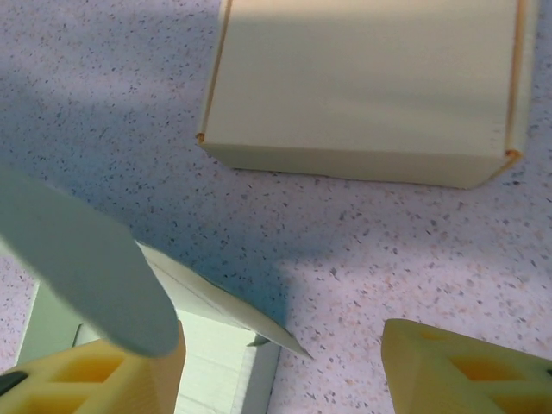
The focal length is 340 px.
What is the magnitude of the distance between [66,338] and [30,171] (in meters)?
0.146

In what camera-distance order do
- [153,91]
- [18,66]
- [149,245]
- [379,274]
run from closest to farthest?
[379,274] < [149,245] < [153,91] < [18,66]

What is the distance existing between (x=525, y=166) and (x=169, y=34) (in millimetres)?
251

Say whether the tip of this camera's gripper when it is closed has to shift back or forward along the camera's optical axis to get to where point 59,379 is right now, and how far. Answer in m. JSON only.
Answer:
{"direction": "back", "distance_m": 0.029}

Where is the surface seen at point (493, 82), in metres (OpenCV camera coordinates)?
(0.089, -0.053, 0.138)

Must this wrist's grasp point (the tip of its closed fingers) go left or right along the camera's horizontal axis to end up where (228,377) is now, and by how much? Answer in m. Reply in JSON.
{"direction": "left", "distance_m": 0.030}

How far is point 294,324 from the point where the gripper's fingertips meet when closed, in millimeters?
103

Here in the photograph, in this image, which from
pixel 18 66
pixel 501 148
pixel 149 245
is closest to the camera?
pixel 501 148

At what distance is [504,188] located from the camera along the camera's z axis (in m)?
0.168

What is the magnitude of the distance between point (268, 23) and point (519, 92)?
12.3 cm

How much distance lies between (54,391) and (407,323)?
0.076 meters

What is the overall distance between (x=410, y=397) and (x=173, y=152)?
8.22 inches

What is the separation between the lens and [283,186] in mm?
207

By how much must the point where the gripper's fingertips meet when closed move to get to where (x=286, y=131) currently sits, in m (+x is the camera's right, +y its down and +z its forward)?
(0.003, -0.073, 0.072)

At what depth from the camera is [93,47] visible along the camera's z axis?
280 millimetres

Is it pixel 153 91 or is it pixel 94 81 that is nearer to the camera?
pixel 153 91

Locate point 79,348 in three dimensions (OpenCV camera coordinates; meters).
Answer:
(-0.043, 0.030, 0.073)

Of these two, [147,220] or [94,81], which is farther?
[94,81]

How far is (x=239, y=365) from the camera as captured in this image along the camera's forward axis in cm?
19.8

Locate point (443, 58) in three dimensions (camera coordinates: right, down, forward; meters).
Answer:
(0.073, -0.066, 0.146)

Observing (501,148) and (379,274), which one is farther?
(379,274)

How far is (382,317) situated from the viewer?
6.99 inches

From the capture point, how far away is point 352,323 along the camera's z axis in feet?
0.597

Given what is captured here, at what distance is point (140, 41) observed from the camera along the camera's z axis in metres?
0.264

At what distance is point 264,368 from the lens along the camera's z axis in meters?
0.171

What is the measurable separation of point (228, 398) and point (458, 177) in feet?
0.571

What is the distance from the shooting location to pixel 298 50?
170 mm
